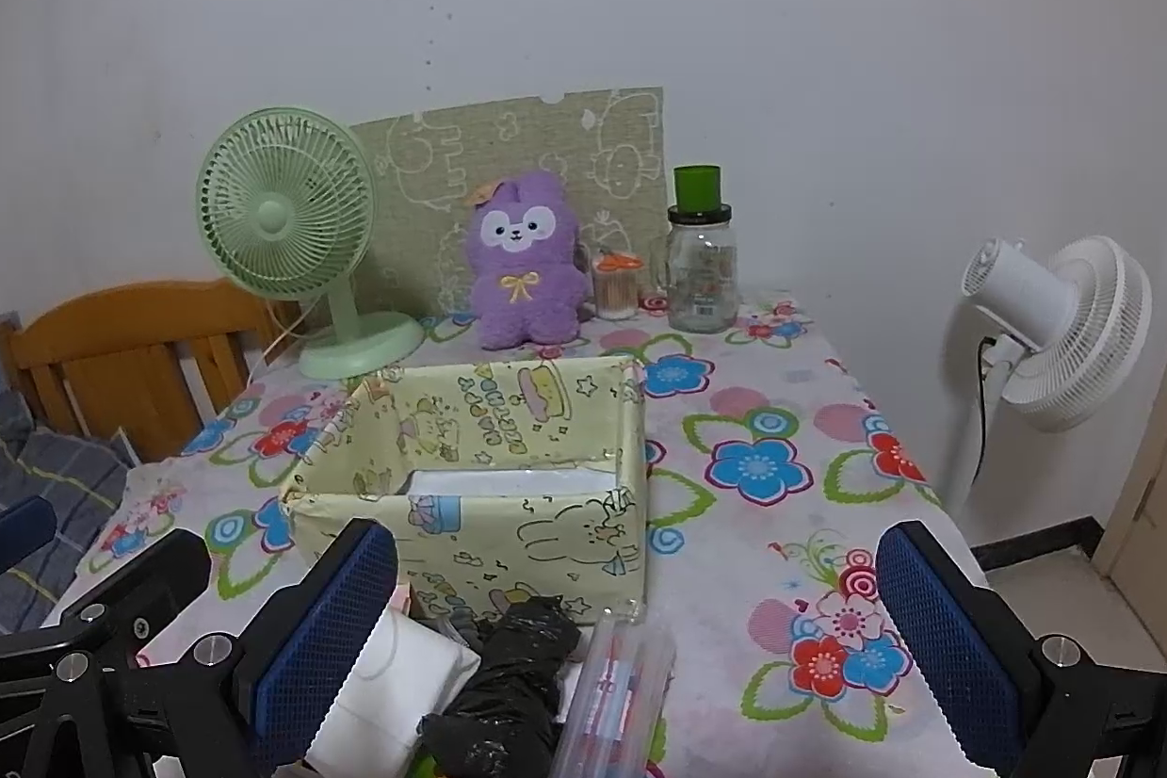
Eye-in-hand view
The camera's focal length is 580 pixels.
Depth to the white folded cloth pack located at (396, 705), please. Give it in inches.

About 7.8 inches

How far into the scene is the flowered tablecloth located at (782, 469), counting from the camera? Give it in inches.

About 16.7 inches

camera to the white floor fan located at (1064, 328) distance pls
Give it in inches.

About 23.9 inches

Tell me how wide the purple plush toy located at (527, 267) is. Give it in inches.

About 4.9 inches

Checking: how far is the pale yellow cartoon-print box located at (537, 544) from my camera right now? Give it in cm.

About 26.8 centimeters

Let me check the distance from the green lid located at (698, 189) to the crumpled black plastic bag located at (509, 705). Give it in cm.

About 52.8 centimeters

